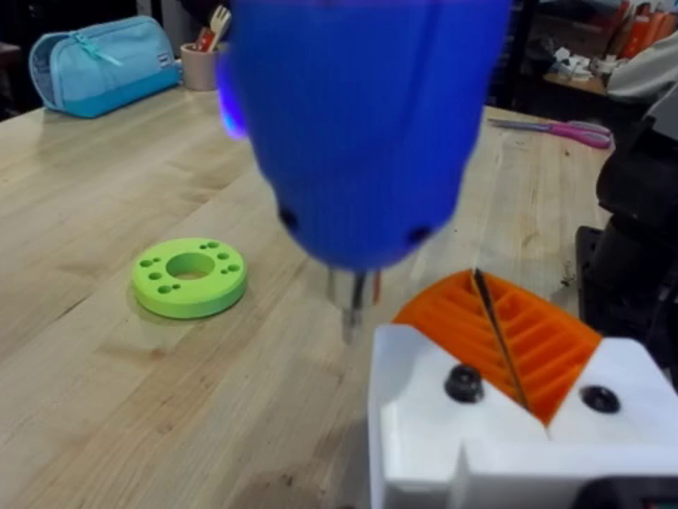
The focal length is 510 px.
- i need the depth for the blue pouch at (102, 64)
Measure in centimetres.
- ~73.3 centimetres
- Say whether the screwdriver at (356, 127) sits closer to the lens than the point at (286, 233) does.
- Yes
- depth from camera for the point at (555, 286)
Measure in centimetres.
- ~50.8 centimetres
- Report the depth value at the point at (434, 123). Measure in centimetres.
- ~8.5 centimetres
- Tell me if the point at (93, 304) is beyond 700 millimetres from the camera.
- No
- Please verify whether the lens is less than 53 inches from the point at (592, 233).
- Yes
